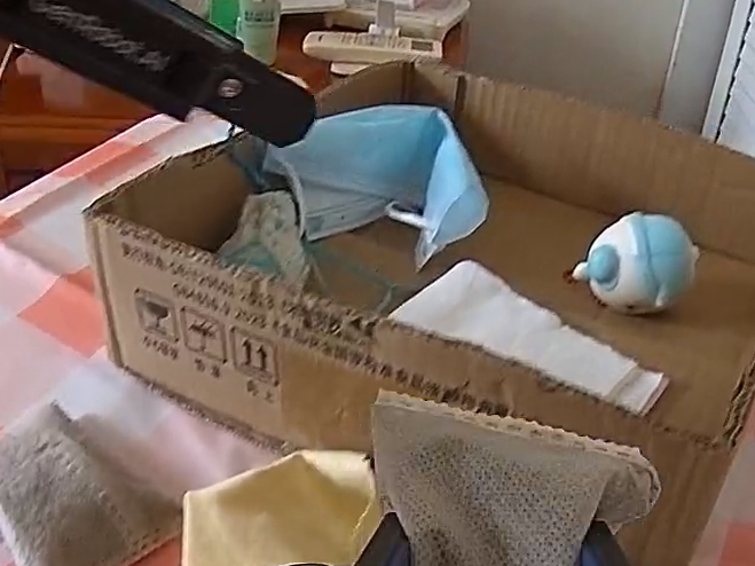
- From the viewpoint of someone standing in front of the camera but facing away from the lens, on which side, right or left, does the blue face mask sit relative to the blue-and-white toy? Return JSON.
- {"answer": "left"}
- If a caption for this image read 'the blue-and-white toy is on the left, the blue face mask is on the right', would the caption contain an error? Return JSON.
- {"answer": "yes"}
